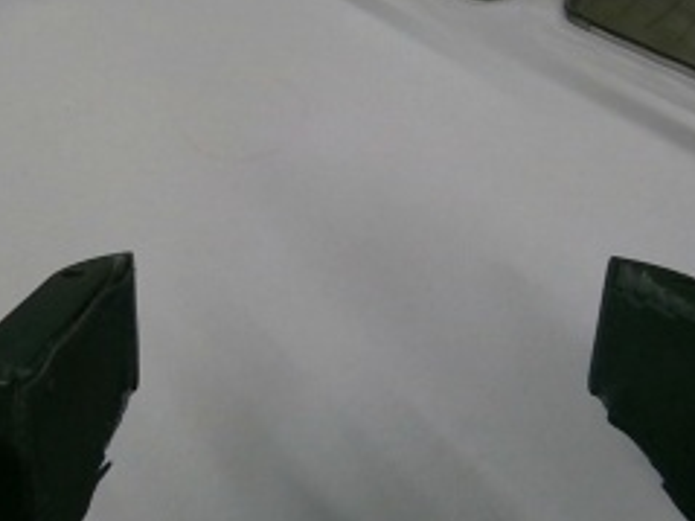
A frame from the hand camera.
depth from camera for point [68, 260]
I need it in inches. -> 6 in
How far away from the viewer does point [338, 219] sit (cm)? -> 17 cm
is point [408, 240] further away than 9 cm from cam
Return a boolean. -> true
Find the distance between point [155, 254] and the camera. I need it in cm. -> 16 cm
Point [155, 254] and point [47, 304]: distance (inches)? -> 4 in
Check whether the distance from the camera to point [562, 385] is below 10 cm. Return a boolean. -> false
